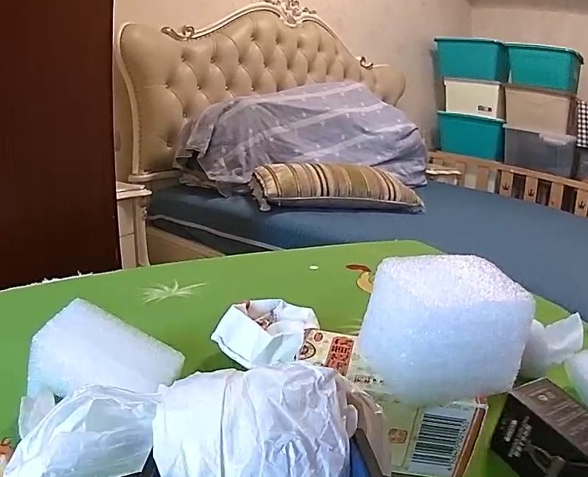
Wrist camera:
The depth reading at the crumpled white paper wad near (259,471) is 8.4 cm.
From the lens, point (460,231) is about 135.4 cm away.
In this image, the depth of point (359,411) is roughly 11.1 cm.
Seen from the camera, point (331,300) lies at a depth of 44.0 cm.
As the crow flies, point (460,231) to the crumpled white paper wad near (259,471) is 137.4 cm.
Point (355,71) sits 281.1 cm from the camera.
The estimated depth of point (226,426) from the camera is 8.9 cm.
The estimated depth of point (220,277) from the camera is 48.7 cm.
